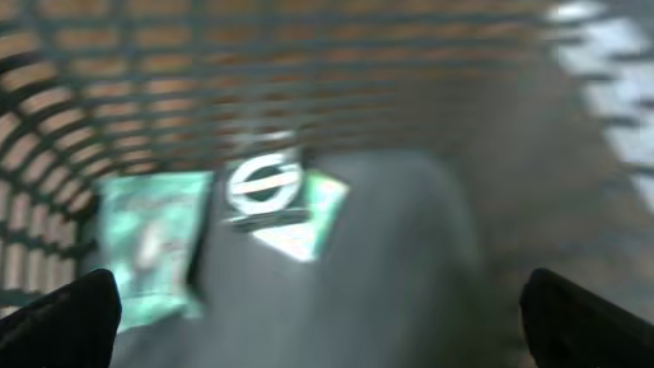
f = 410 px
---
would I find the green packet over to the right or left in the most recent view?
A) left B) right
A
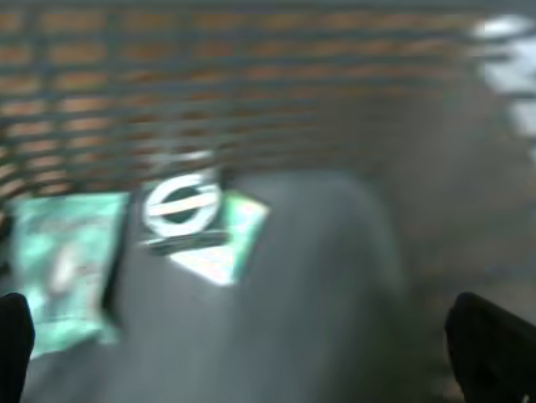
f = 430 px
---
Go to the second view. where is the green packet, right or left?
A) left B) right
A
